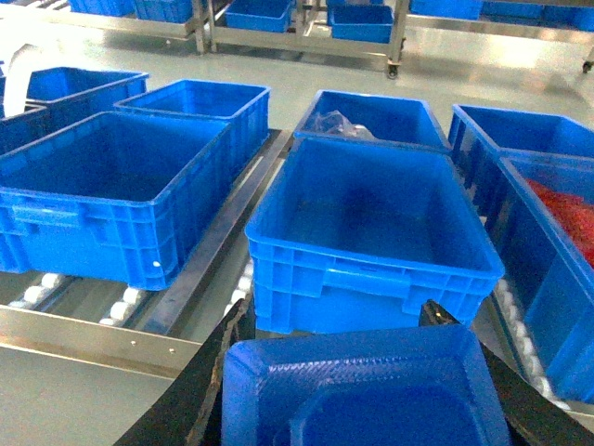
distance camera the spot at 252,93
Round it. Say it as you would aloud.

One hundred twenty-three centimetres

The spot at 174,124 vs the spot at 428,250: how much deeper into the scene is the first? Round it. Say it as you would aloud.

Thirteen centimetres

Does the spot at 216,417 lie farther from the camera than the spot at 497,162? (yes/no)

No

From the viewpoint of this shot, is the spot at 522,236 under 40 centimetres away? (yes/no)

No

